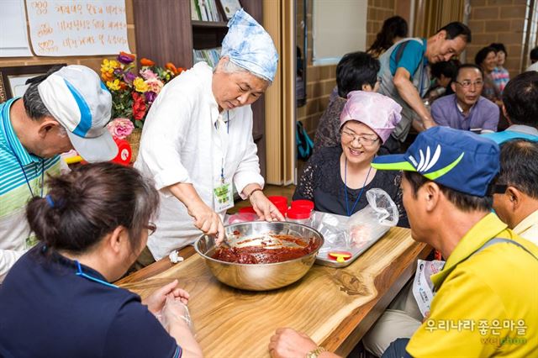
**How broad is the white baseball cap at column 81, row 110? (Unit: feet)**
about 0.5 feet

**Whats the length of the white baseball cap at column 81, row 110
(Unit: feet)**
about 0.9 feet

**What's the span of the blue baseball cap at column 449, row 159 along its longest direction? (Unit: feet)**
about 0.9 feet

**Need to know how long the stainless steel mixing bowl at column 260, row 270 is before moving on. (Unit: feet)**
about 1.0 feet

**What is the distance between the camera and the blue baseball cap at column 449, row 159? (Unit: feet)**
about 5.3 feet

